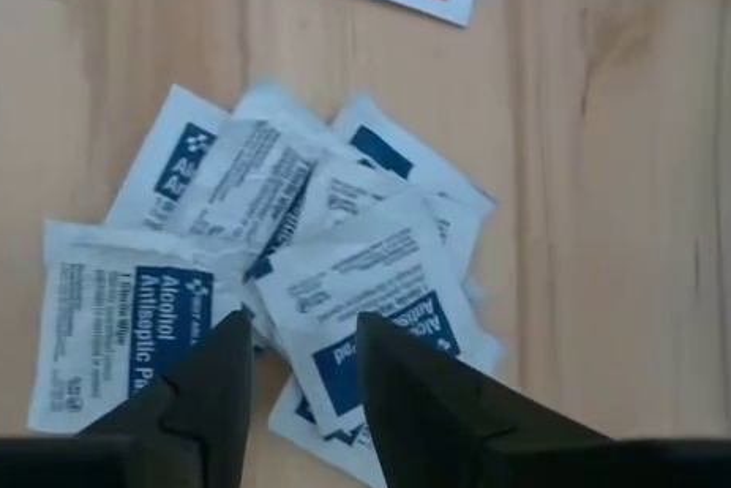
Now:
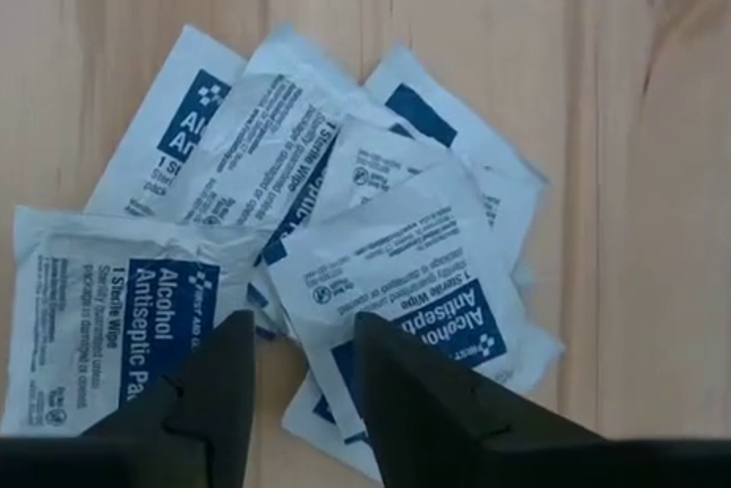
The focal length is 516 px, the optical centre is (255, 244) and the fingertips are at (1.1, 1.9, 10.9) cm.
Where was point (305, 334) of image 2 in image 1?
[289, 340]
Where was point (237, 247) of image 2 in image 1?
[229, 256]
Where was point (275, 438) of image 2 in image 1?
[263, 436]
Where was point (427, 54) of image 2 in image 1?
[386, 95]
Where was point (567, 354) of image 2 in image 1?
[521, 358]
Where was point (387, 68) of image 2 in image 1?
[350, 112]
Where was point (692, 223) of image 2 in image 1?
[630, 236]
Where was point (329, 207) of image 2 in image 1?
[307, 229]
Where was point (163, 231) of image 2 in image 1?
[164, 242]
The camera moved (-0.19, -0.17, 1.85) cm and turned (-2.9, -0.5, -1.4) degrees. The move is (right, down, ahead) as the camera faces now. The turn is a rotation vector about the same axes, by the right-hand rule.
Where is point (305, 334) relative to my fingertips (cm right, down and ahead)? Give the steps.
In image 1: (289, 340)
Lens distortion: small
Without the rotation = (289, 340) rotated by (2.9, 0.5, 1.4) degrees = (291, 314)
Disparity in y = 314 - 334 = -20 px
Pixels from centre = 314 - 244 = 70 px
Depth = (focal length · move down - pixels from centre · move ahead) / disparity = (516 · (-0.17) - 70 · 1.85) / (-20) = (-87.72 - 129.5) / (-20) = -217.22 / (-20) = 10.9 cm
Right of the camera = (x - centre x) · depth / focal length = (305 - 255) · 10.9 / 516 = 1.1 cm
Down from the camera = (y - centre y) · depth / focal length = (334 - 244) · 10.9 / 516 = 1.9 cm
From the fingertips = (right, down, depth) - fingertips = (1.1, 1.9, 10.9) - (1.1, 1.9, 10.9) = (0.0, 0.0, 0.0) cm
Between the fingers? yes
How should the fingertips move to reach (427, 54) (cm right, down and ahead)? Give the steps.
In image 1: (386, 95)
Lens distortion: small
Without the rotation = (386, 95) rotated by (2.9, 0.5, 1.4) degrees = (397, 69)
Disparity in x = 397 - 427 = -30 px
Pixels from centre = 397 - 255 = 142 px
Depth = (focal length · move right - pixels from centre · move ahead) / disparity = (516 · (-0.19) - 142 · 1.85) / (-30) = (-98.04 - 262.7) / (-30) = -360.74 / (-30) = 12.0 cm
Right of the camera = (x - centre x) · depth / focal length = (427 - 255) · 12.0 / 516 = 4.0 cm
Down from the camera = (y - centre y) · depth / focal length = (54 - 244) · 12.0 / 516 = -4.4 cm
From the fingertips = (right, down, depth) - fingertips = (4.0, -4.4, 12.0) - (1.1, 1.9, 10.9) = (2.9, -6.3, 1.1) cm
Between the fingers? no
